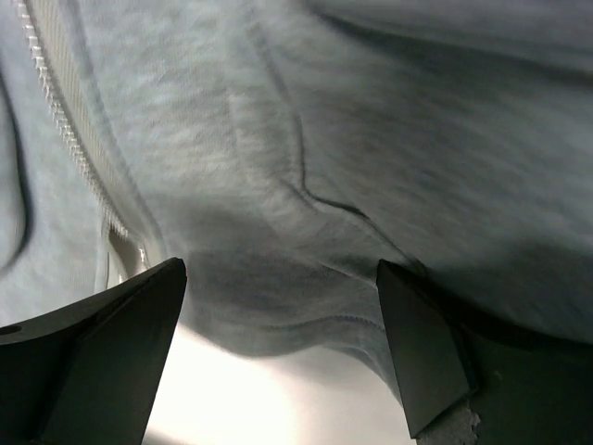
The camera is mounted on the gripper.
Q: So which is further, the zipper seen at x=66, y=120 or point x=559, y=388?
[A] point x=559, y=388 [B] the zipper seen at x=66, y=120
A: B
